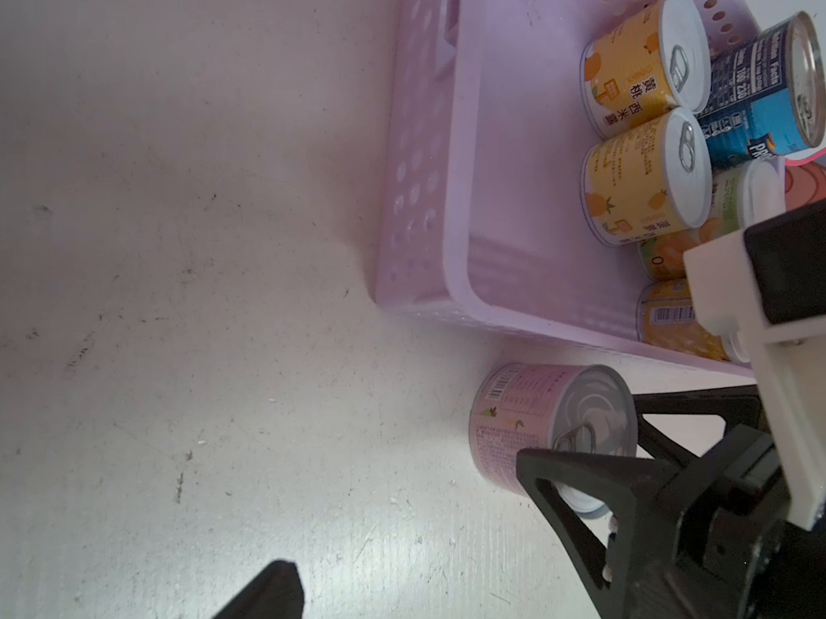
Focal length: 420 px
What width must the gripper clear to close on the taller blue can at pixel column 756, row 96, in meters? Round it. 0.09 metres
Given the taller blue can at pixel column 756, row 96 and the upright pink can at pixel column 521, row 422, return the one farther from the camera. the taller blue can
